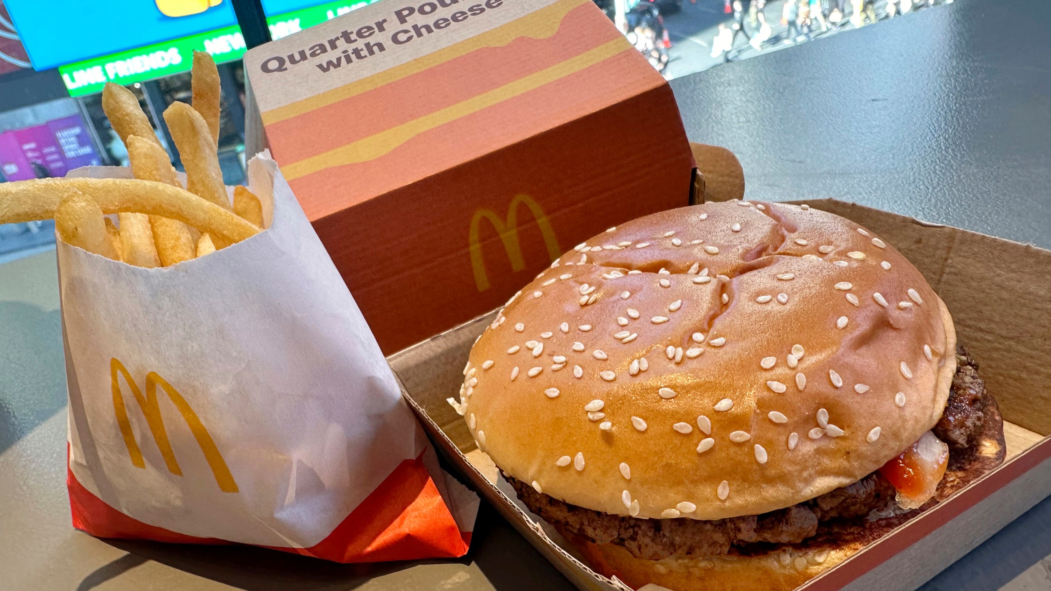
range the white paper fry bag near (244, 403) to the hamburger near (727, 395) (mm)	95
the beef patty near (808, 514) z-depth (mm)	179
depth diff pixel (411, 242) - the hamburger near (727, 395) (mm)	69
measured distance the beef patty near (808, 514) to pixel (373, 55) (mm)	178
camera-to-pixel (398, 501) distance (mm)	206
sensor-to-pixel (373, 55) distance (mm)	274
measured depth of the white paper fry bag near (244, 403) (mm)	185
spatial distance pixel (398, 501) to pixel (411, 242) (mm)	73
